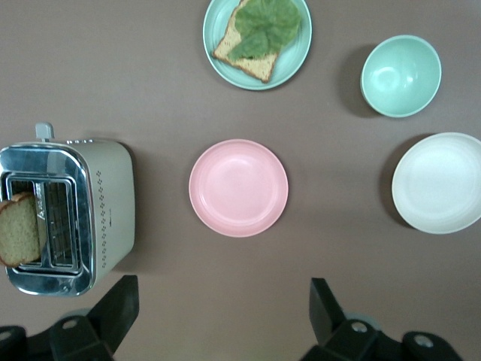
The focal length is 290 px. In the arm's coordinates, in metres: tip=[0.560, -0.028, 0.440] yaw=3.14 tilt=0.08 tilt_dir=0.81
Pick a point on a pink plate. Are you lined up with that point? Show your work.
Pink plate: pixel (237, 183)
Spot straight below the gripper: (249, 182)
Offset right in the picture ≈ -0.025 m
Offset up in the picture ≈ -0.003 m
Picture right, in the arm's axes = (cos(yaw), sin(yaw)) = (cos(3.14), sin(3.14)) = (-1.000, 0.002)
Picture up, in the arm's axes = (-sin(yaw), cos(yaw)) = (-0.002, -1.000)
Move = offset right · picture right + offset up · picture up = -0.025 · (-1.000, 0.002) + (-0.003) · (-0.002, -1.000) = (0.025, 0.003) m
Target = tip + move = (0.560, -0.028) + (0.025, 0.003) = (0.585, -0.025) m
Length of the move = √(0.025² + 0.003²) = 0.025 m
Lined up (within 0.02 m)? 0.025 ≥ 0.02, so no
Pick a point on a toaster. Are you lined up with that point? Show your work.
Toaster: pixel (79, 180)
Spot straight below the gripper: (249, 182)
Offset right in the picture ≈ -0.251 m
Offset up in the picture ≈ 0.033 m
Picture right, in the arm's axes = (cos(yaw), sin(yaw)) = (cos(3.14), sin(3.14)) = (-1.000, 0.002)
Picture up, in the arm's axes = (-sin(yaw), cos(yaw)) = (-0.002, -1.000)
Move = offset right · picture right + offset up · picture up = -0.251 · (-1.000, 0.002) + 0.033 · (-0.002, -1.000) = (0.251, -0.034) m
Target = tip + move = (0.560, -0.028) + (0.251, -0.034) = (0.811, -0.062) m
Length of the move = √(0.251² + (-0.034)²) = 0.253 m
Lined up (within 0.02 m)? 0.253 ≥ 0.02, so no
